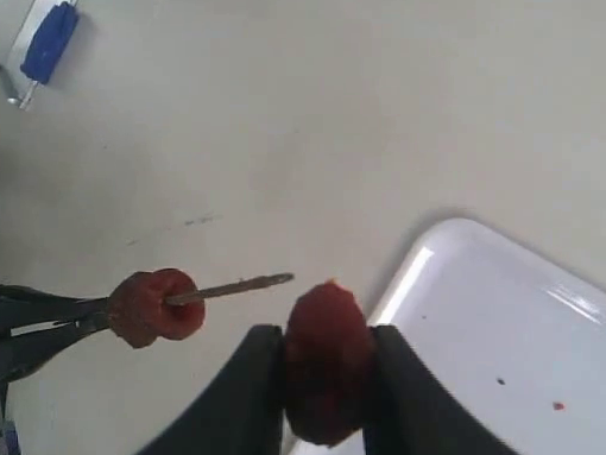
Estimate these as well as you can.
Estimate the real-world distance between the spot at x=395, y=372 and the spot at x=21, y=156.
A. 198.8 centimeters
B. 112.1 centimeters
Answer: B. 112.1 centimeters
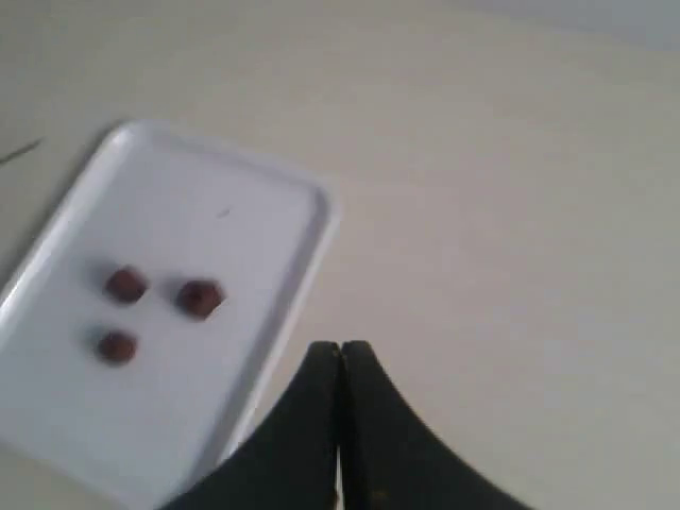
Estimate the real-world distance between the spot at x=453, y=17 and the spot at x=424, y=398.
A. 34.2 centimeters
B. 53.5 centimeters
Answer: A. 34.2 centimeters
